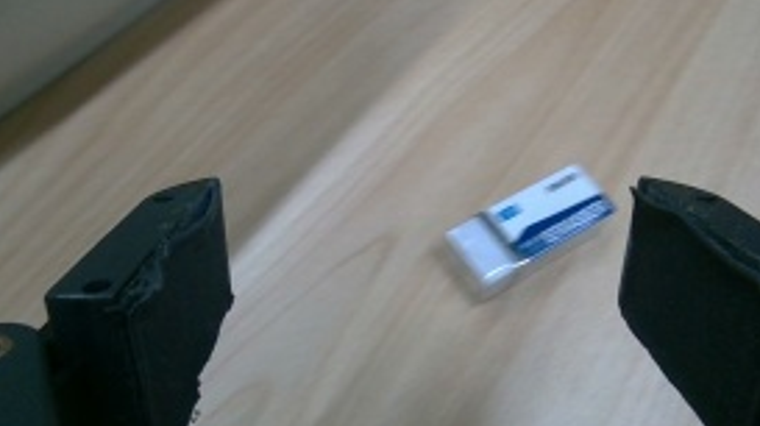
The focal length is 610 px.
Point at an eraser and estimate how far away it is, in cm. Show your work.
Pixel: (558, 210)
Edges: (513, 196), (548, 256)
Apparent size = √((548 − 513)² + (256 − 196)²) = 69 px
True size ≈ 1.7 cm
Distance from the camera = focal length × true size / apparent size = 610 × 1.7 / 69 = 15.0 cm
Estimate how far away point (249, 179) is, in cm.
16.2
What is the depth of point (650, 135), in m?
0.185
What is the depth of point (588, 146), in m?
0.180
